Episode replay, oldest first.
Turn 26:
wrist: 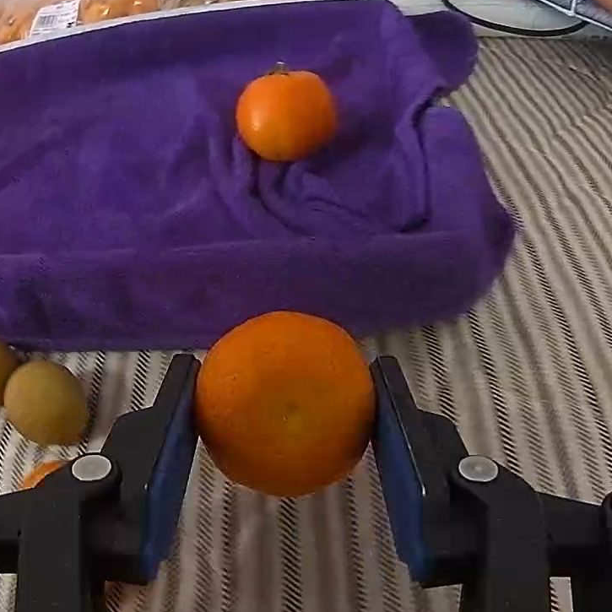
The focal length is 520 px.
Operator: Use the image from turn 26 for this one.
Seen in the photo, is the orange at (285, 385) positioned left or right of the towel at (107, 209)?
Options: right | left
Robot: right
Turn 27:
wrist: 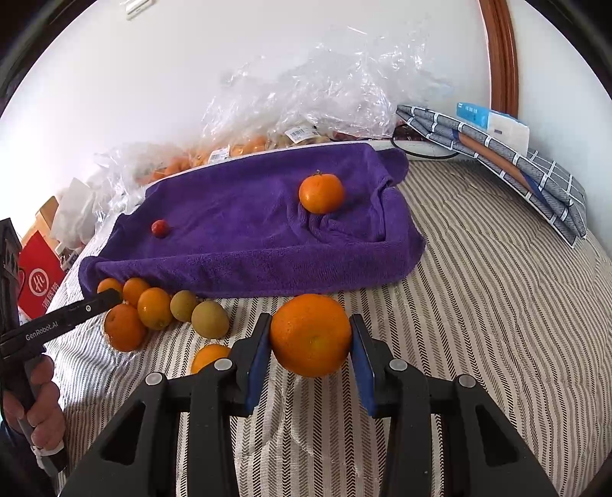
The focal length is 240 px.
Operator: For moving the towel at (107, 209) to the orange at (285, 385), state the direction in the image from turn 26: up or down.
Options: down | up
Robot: down
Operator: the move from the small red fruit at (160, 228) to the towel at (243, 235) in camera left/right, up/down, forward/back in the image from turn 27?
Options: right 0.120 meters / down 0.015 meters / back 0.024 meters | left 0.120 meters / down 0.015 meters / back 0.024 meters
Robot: right 0.120 meters / down 0.015 meters / back 0.024 meters
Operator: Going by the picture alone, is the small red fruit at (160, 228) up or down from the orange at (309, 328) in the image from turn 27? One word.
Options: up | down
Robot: up
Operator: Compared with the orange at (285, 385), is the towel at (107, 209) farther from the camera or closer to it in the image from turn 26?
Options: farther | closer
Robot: farther
